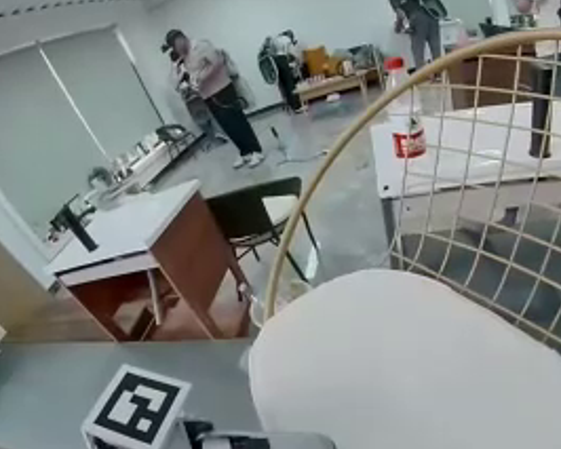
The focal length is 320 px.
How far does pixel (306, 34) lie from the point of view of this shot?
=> 4.643 meters.
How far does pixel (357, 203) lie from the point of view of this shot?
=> 2.066 meters.
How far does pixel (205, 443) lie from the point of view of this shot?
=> 0.210 meters.
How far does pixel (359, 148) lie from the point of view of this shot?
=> 2.796 meters.
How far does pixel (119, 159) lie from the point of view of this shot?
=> 4.090 meters.
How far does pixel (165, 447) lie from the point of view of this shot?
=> 0.177 meters.
